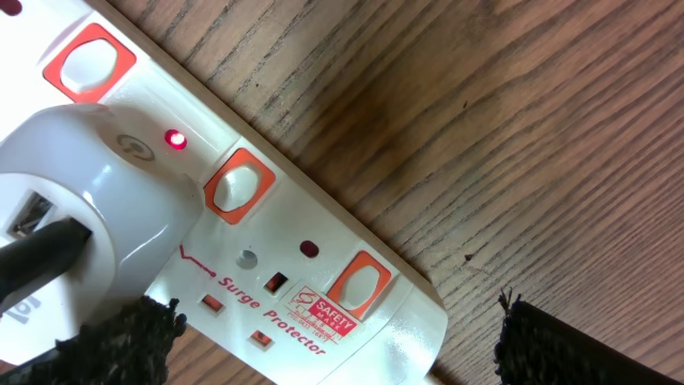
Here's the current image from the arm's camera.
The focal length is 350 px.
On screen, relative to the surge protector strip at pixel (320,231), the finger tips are lower.
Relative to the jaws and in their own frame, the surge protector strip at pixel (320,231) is 1 cm left, 1 cm up and 3 cm forward.
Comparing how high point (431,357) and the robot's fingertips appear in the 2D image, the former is lower.
